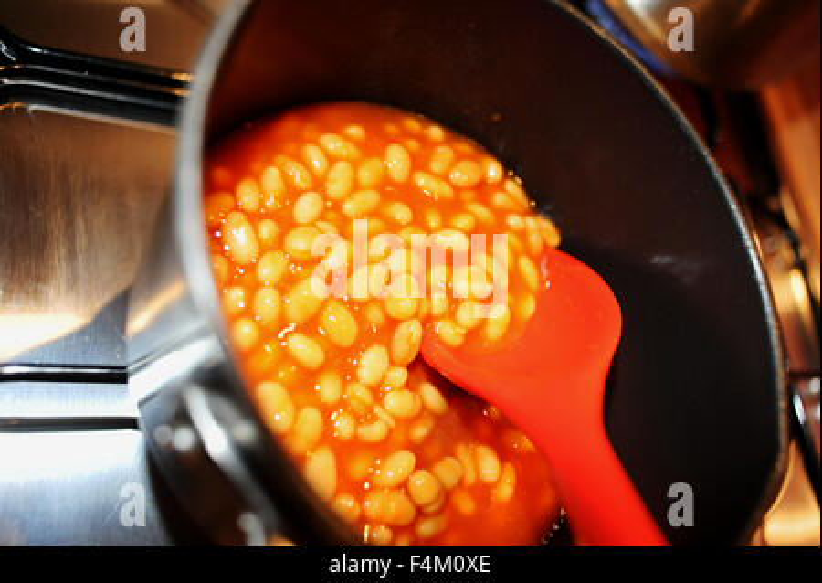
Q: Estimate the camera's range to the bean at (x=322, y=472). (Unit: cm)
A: Looks like 27.9 centimetres.
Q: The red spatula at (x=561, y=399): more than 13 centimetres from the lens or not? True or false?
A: true
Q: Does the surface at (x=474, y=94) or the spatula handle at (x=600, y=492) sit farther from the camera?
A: The surface at (x=474, y=94) is farther.
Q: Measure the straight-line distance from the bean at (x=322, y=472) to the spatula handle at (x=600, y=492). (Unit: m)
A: Straight line: 0.071 metres.
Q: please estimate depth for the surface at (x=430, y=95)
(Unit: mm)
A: Close to 340 millimetres.
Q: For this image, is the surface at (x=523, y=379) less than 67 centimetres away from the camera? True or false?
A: true
